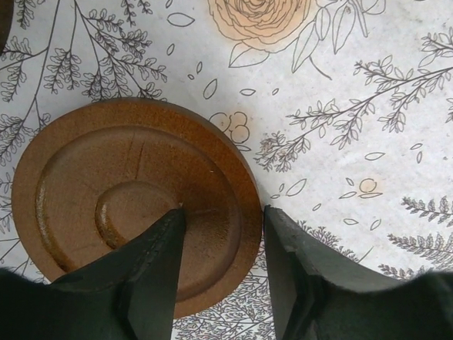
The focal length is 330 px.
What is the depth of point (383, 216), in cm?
15.5
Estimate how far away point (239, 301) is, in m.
0.18
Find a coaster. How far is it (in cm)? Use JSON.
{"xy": [129, 159], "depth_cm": 13.7}
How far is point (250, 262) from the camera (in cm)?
15.3
